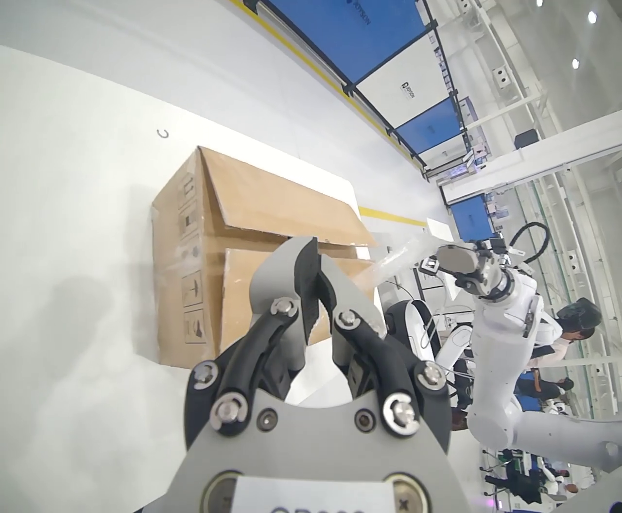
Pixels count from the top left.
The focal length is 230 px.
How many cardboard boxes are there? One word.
One
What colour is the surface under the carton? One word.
White
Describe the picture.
A robot gripper is held over a partly open cardboard box on a white surface, with a white robot arm, blue panels and people in a large bright hall behind it.
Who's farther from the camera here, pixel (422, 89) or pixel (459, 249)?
pixel (422, 89)
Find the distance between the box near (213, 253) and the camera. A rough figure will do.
approximately 23 centimetres
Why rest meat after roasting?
Resting lets the juices settle back through the meat so it stays moist when sliced.
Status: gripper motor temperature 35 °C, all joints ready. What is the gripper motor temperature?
35 °C
